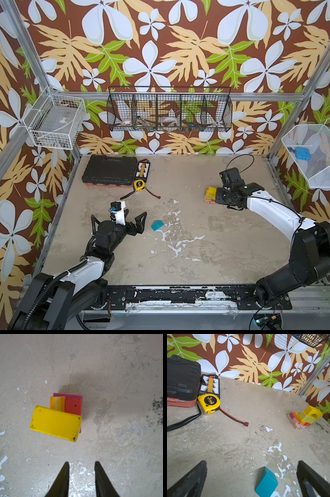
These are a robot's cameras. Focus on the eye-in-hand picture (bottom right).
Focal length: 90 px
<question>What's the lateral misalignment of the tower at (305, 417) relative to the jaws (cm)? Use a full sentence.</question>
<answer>Taken left-right from the claw, the tower at (305, 417) is located 21.8 centimetres to the right.</answer>
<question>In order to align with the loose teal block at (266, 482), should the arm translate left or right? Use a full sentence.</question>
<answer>Horizontally, the loose teal block at (266, 482) is offset from the gripper to the right.</answer>
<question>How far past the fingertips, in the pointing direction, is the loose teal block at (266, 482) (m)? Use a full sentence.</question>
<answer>Along the tool axis, the loose teal block at (266, 482) sits beyond the tool tip by 0.046 metres.</answer>
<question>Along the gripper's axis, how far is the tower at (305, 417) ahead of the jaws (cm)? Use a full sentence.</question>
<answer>Moving straight along its axis, the tool tip reaches the level of the tower at (305, 417) after 25.7 centimetres.</answer>
